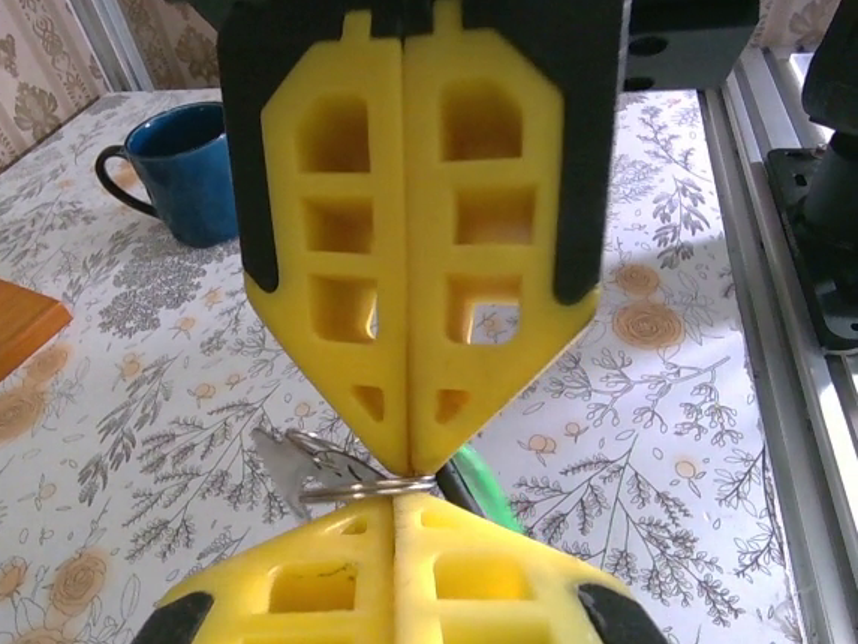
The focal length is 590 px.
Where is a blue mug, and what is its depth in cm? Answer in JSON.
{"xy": [192, 174], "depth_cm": 42.1}
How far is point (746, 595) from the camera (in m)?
0.236
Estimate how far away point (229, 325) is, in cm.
40.1
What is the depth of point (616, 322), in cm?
35.1
